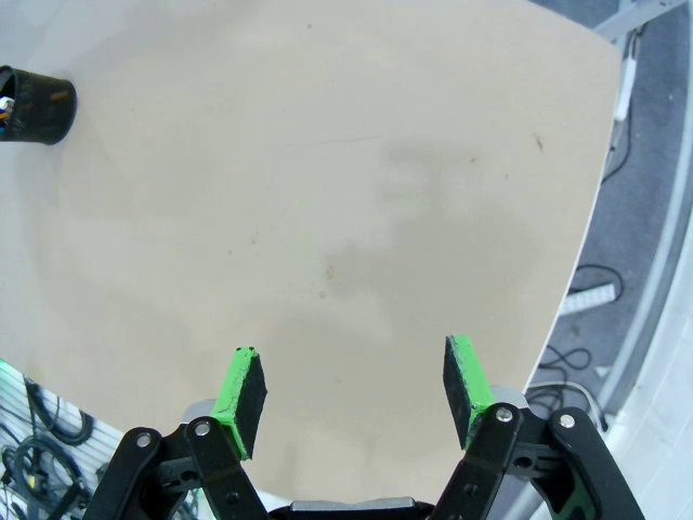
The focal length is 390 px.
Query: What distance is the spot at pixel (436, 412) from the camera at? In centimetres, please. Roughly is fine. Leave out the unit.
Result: 37
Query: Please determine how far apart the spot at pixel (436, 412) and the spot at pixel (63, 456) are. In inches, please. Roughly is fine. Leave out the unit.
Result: 30
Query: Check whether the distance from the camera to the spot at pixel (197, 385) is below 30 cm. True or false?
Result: false
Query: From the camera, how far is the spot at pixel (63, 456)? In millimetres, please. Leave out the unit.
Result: 601
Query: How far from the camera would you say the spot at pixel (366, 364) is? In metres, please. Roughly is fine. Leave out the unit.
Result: 0.37
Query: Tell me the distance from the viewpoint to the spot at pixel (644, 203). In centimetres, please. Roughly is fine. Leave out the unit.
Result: 114
